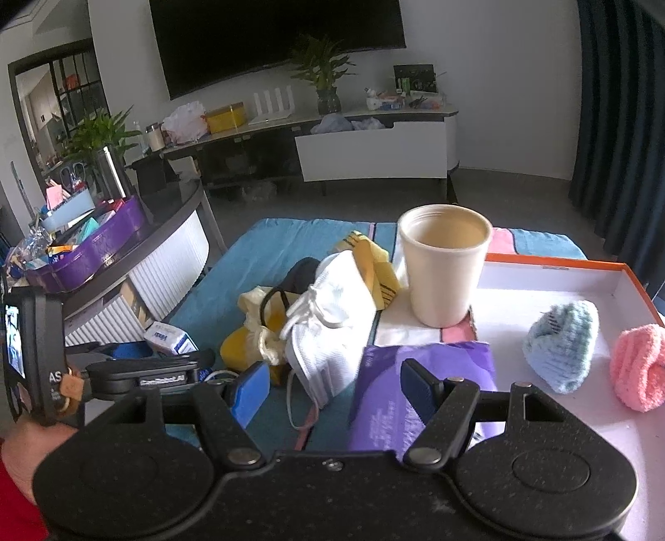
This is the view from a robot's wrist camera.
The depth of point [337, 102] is 107.1 cm.
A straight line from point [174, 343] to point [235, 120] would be 135.7 cm long.
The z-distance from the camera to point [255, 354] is 21.8 cm.
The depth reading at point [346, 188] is 137.4 cm.
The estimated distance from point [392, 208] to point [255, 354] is 107.3 cm.
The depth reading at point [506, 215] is 104.4 cm.
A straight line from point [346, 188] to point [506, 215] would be 71.5 cm long.
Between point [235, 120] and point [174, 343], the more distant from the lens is point [235, 120].
